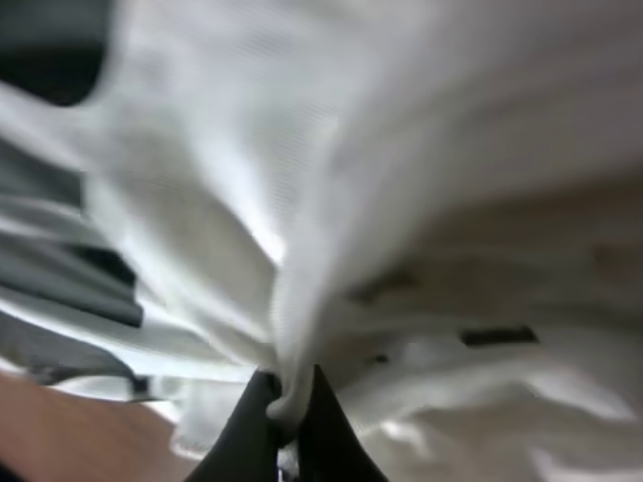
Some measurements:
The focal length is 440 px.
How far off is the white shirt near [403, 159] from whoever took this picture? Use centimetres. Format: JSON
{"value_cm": 9.6}
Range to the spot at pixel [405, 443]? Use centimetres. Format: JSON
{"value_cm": 12.4}
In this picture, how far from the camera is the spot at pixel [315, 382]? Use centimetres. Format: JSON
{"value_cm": 8.2}
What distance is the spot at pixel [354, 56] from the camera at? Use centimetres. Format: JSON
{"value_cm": 9.0}
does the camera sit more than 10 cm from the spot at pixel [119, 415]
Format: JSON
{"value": true}
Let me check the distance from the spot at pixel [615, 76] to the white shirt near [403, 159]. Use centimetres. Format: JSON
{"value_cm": 4.0}
